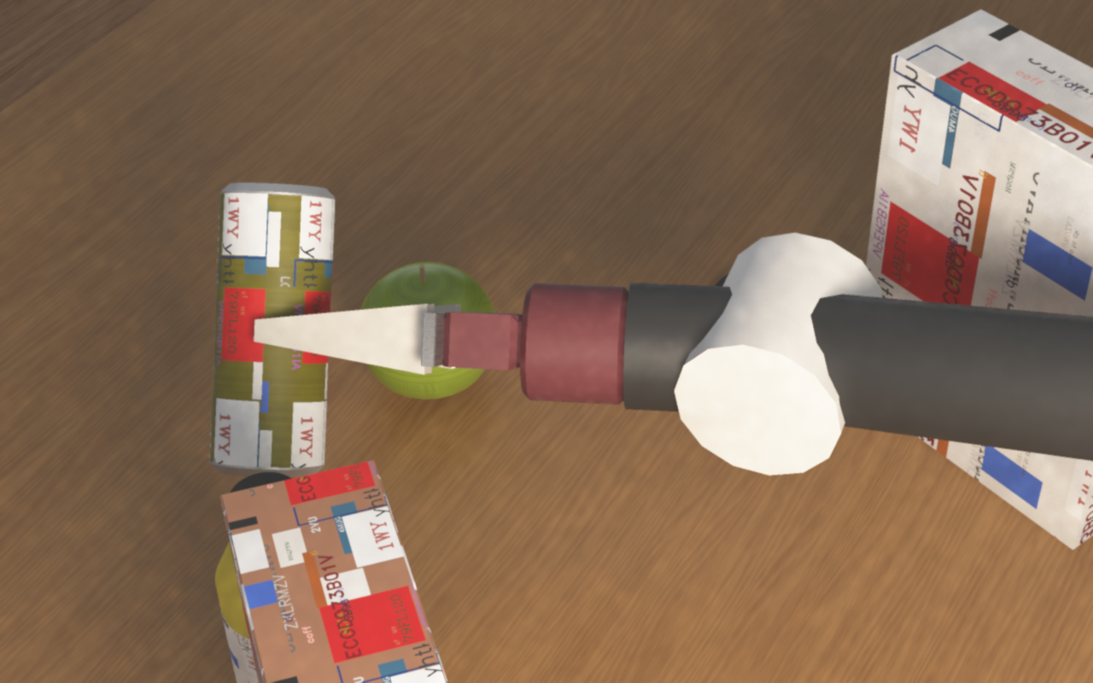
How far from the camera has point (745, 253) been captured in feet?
2.763

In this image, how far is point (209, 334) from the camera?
1.048m

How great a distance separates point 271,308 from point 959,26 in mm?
355

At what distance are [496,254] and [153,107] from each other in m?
0.286

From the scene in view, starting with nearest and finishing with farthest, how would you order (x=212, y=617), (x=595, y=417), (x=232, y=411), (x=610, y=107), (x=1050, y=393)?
(x=1050, y=393) → (x=232, y=411) → (x=212, y=617) → (x=595, y=417) → (x=610, y=107)

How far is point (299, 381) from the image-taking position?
0.828 m

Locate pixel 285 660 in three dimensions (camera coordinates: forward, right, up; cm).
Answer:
(60.6, -8.7, -10.7)

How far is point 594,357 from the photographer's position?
80.6 cm

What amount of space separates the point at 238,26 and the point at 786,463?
650mm

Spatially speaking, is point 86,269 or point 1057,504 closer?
point 1057,504

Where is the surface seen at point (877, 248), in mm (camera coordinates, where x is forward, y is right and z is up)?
(930, 170, 47)

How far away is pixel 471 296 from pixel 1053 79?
1.051ft

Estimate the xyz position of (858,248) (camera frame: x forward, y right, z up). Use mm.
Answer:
(1094, 188, 56)

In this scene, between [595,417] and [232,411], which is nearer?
[232,411]

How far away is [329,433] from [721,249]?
0.271 m

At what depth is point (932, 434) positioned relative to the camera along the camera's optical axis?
2.518 feet

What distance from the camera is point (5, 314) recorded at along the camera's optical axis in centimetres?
106.5

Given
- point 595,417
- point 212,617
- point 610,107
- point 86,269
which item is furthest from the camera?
point 610,107

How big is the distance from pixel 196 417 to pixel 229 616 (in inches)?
9.84

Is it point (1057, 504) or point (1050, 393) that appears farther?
point (1057, 504)

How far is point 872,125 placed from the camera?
1.188 meters

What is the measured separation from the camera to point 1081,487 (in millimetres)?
885

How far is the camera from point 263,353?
2.698 feet
